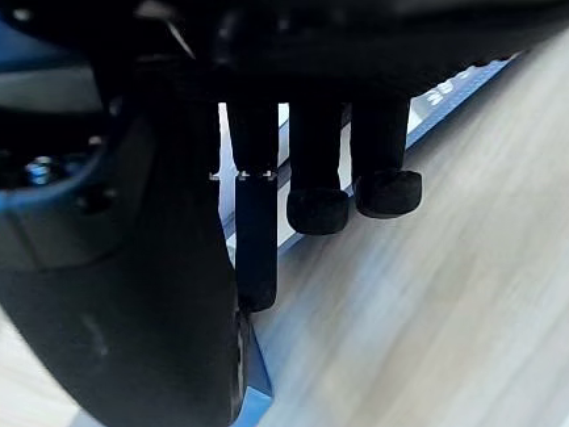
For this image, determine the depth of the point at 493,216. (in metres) Close to 0.124m.
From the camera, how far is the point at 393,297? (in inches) About 5.6in.
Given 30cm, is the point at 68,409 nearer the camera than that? no
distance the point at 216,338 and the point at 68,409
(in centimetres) roughly 38.7cm
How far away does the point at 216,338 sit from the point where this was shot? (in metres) It's roughly 0.073m from the lens.
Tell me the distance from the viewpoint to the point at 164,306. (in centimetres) It's about 6.1cm away.
